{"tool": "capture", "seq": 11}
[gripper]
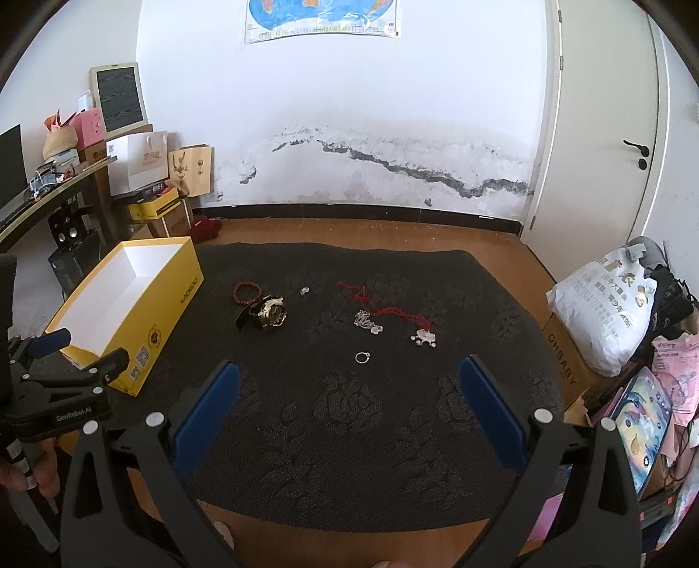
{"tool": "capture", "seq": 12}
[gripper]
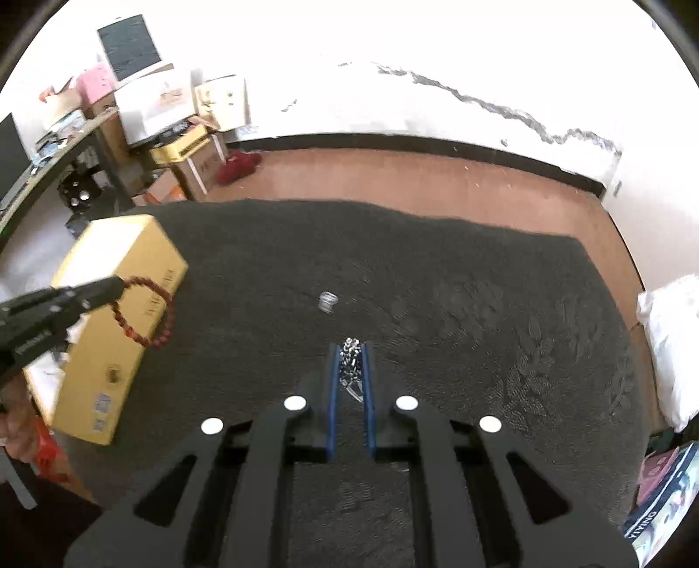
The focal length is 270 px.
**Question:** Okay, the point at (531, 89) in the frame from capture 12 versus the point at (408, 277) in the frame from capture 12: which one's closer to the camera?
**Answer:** point at (408, 277) in the frame from capture 12

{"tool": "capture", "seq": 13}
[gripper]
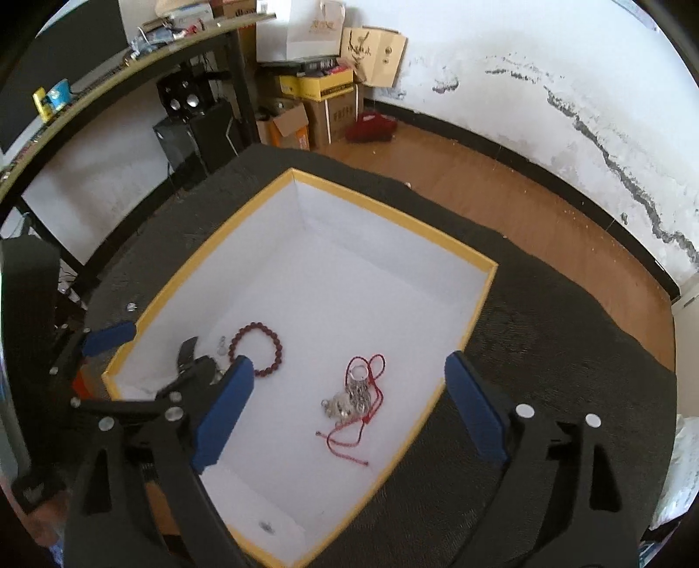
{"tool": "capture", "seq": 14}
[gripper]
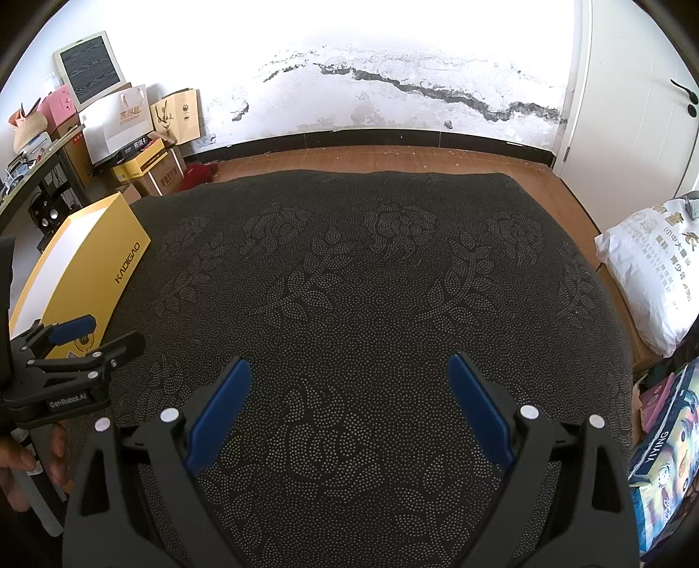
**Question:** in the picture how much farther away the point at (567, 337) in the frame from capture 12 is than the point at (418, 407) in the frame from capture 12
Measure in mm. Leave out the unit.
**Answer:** 163

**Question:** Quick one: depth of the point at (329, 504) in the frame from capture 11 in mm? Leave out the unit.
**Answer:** 223

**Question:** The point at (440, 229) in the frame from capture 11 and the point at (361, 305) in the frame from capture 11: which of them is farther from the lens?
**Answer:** point at (440, 229) in the frame from capture 11

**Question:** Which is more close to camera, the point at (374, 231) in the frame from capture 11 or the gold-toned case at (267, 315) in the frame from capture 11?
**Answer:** gold-toned case at (267, 315) in the frame from capture 11

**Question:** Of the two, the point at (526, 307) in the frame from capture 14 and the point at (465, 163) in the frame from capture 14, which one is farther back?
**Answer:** point at (465, 163) in the frame from capture 14

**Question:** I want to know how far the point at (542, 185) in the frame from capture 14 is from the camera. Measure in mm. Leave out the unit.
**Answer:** 1153

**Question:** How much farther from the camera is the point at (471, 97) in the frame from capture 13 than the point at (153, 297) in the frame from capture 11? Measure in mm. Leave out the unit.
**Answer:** 664

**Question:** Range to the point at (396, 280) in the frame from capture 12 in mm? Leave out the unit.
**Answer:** 308

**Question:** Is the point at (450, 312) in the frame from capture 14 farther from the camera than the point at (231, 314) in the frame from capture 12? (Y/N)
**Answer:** N

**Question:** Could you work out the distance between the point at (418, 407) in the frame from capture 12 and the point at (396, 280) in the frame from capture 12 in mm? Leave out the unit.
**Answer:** 240

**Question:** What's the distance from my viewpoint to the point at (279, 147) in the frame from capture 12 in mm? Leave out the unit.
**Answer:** 1493

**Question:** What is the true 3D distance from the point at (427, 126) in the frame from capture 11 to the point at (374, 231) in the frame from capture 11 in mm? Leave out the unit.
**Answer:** 754

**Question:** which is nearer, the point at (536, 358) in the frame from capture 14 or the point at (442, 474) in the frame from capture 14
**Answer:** point at (442, 474) in the frame from capture 14

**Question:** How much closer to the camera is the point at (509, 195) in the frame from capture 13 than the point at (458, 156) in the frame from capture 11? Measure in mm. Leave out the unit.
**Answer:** 392

